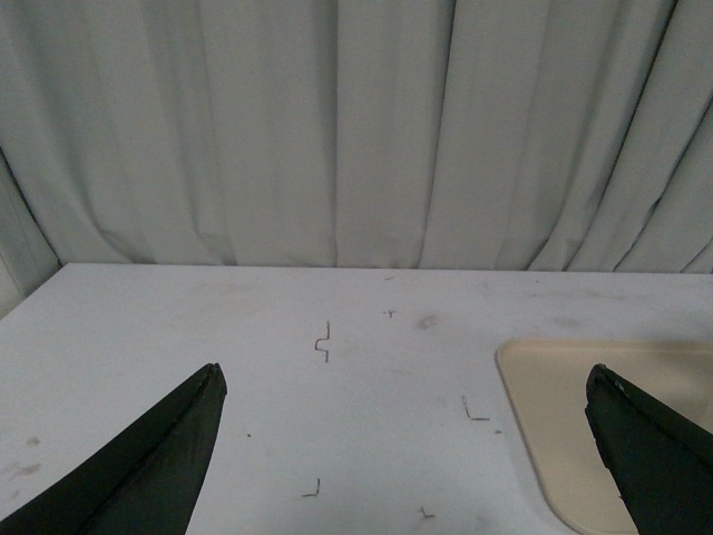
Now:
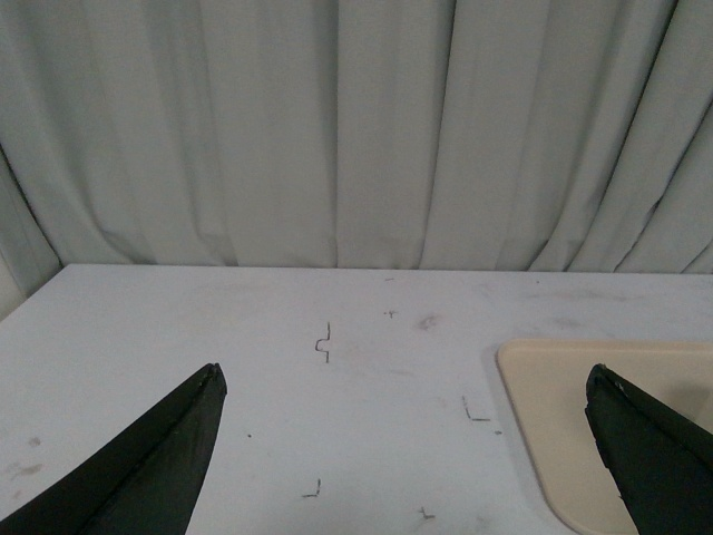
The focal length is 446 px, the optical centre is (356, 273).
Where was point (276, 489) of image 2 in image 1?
[276, 489]
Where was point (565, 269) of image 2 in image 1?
[564, 268]
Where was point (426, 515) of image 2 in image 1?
[425, 514]
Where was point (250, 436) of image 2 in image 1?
[249, 435]
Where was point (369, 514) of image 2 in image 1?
[368, 514]
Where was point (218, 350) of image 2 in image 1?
[217, 350]
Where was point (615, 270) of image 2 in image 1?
[615, 269]
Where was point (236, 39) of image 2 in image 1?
[235, 38]
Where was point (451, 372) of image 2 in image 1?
[451, 372]
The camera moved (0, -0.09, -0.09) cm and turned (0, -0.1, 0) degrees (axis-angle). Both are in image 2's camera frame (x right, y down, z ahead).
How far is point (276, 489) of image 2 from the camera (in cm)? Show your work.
Same point in image 1: (276, 489)
Lens distortion: small
Without the rotation = (276, 489) rotated by (0, 0.1, 0) degrees = (277, 489)
Shift in x = 277 - 276 = 1 px, too small to triangulate
Depth by eye ~ 35.4 cm
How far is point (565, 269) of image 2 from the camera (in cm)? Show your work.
Same point in image 1: (564, 268)
Lens distortion: small
Without the rotation = (564, 268) rotated by (0, 0.1, 0) degrees = (565, 268)
Shift in y = 268 - 269 = -1 px, too small to triangulate
Depth by eye ~ 64.9 cm
